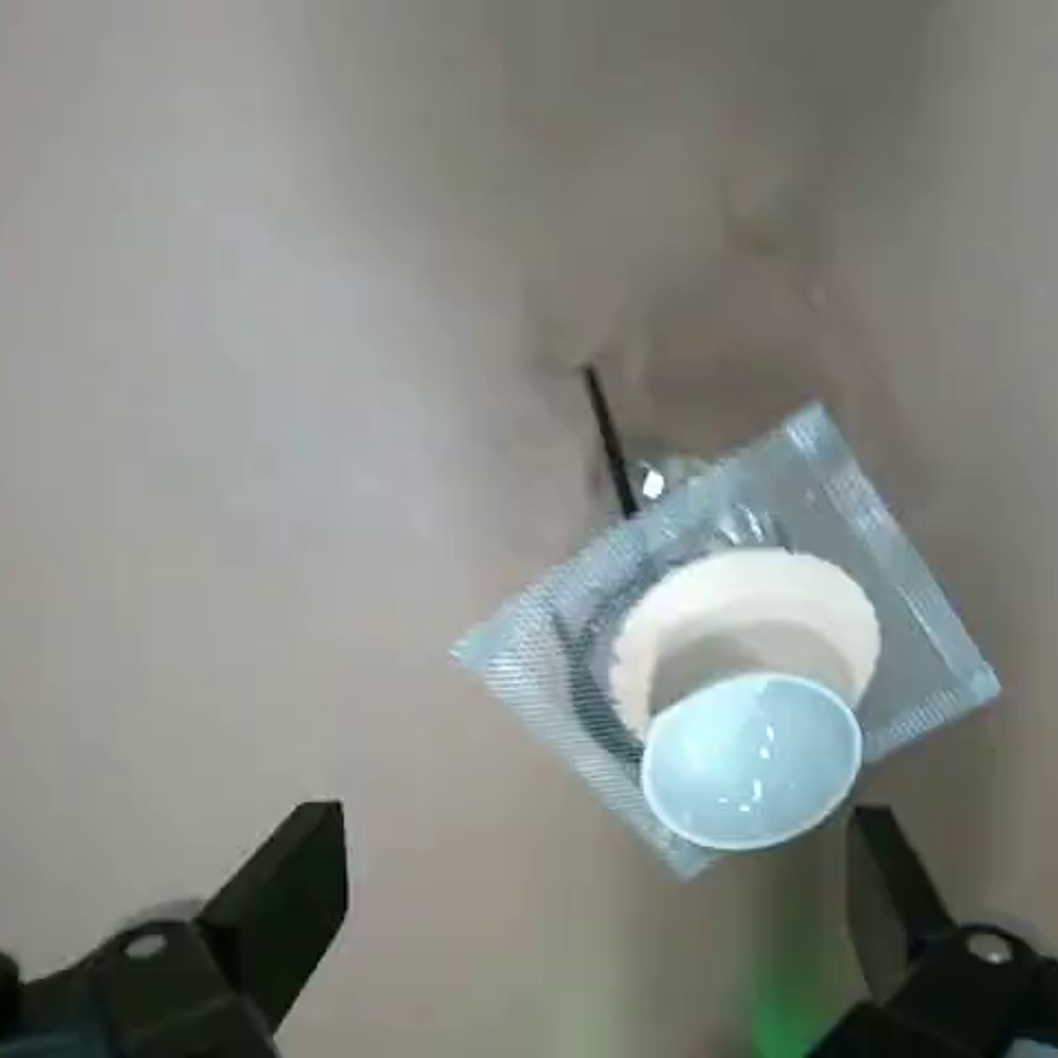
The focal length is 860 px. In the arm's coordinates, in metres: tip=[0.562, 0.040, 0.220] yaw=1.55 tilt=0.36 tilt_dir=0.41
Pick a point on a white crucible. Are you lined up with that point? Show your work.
White crucible: at (748, 750)
Spot straight below the gripper: (568, 569)
Offset right in the image ≈ 0.048 m
Offset up in the image ≈ -0.052 m
Image right, in the arm's axes = (cos(yaw), sin(yaw)) = (cos(1.55), sin(1.55)) = (0.021, 1.000)
Image up, in the arm's axes = (-sin(yaw), cos(yaw)) = (-1.000, 0.021)
Move = offset right × image right + offset up × image up = 0.048 × (0.021, 1.000) + (-0.052) × (-1.000, 0.021) = (0.053, 0.047) m
New position = tip + move = (0.562, 0.040) + (0.053, 0.047) = (0.615, 0.087) m
Length of the move = √(0.053² + 0.047²) = 0.071 m
Lined up (within 0.02 m)? 0.071 ≥ 0.02, so no
